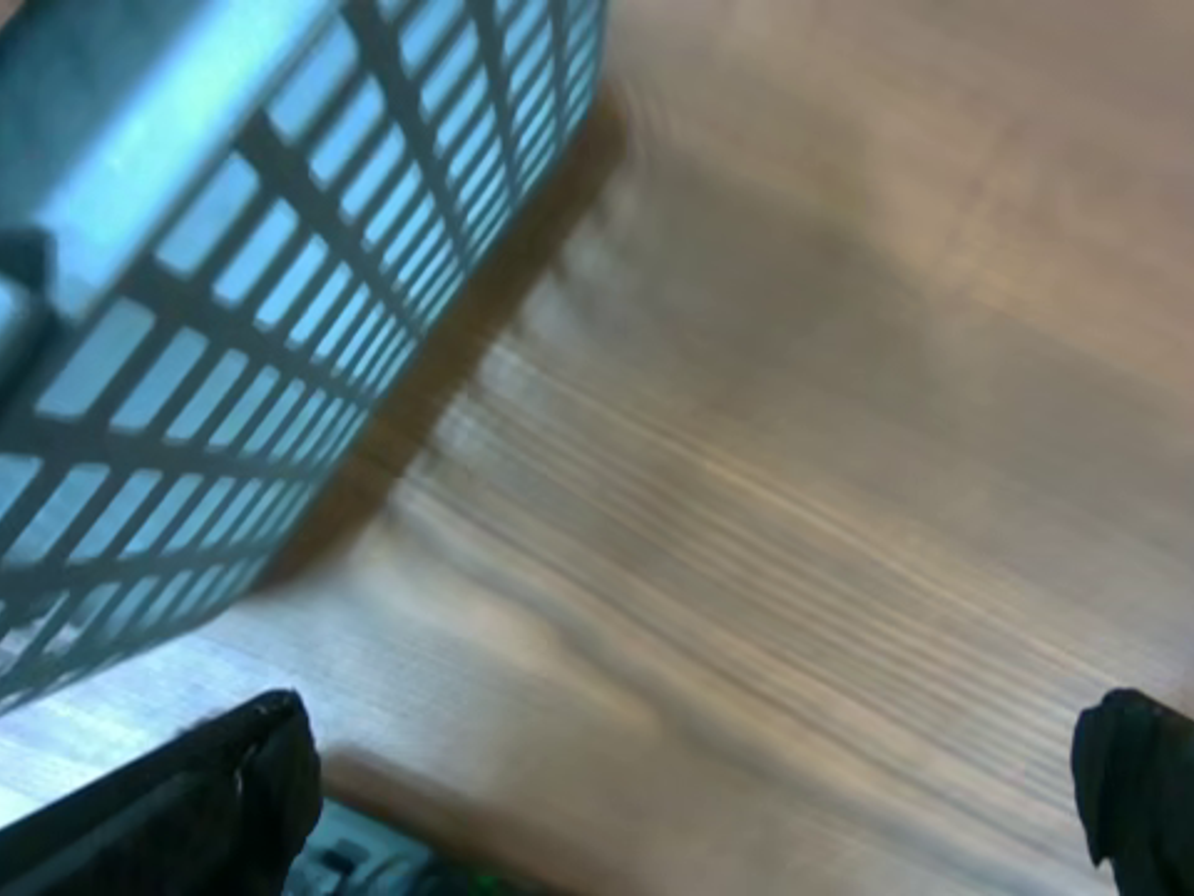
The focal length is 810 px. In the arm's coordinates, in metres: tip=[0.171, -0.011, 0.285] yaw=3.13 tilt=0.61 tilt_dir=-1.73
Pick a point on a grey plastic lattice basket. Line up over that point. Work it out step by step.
Grey plastic lattice basket: at (272, 160)
Spot straight below the gripper: (643, 611)
Offset right in the image ≈ -0.086 m
Offset up in the image ≈ 0.105 m
Image right, in the arm's axes = (cos(yaw), sin(yaw)) = (cos(3.13), sin(3.13)) = (-1.000, 0.012)
Image up, in the arm's axes = (-sin(yaw), cos(yaw)) = (-0.012, -1.000)
Move = offset right × image right + offset up × image up = -0.086 × (-1.000, 0.012) + 0.105 × (-0.012, -1.000) = (0.085, -0.106) m
Goal = tip + move = (0.171, -0.011) + (0.085, -0.106) = (0.256, -0.117) m
Length of the move = √(0.085² + (-0.106)²) = 0.136 m
Lined up before moving (within 0.02 m)? 0.136 ≥ 0.02, so no
